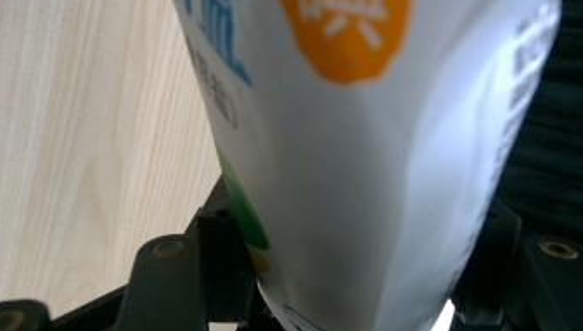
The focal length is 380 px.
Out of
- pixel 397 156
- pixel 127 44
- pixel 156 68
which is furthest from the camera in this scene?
pixel 156 68

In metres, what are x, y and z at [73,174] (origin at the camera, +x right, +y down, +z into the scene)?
(-0.111, 0.004, 0.195)

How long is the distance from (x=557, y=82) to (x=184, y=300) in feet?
5.682

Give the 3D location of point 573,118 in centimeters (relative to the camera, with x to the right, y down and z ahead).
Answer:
(107.1, -17.7, 137.4)

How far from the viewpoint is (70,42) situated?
0.171m

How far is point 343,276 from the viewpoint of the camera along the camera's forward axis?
0.215 ft

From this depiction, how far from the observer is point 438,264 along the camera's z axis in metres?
0.065

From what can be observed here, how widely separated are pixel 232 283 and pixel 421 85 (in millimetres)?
57

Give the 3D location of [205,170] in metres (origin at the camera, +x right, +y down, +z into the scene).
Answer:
(-0.074, 0.004, 0.330)

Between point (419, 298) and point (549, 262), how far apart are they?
0.077 ft

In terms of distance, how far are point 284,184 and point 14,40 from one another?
0.149m

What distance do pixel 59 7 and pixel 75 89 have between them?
37 mm

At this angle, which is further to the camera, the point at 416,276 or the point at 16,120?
the point at 16,120

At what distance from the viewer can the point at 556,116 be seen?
4.538 ft

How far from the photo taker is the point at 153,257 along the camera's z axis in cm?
6.9

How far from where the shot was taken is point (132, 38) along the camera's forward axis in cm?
20.5

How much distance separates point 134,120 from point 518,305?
0.215 m

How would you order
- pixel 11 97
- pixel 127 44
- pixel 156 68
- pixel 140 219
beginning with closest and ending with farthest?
pixel 11 97
pixel 127 44
pixel 156 68
pixel 140 219

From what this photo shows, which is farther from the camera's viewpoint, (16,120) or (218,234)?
(16,120)

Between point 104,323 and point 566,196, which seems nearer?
point 104,323

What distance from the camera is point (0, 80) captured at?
14.8cm

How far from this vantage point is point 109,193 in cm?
22.5

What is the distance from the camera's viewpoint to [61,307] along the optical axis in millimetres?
217
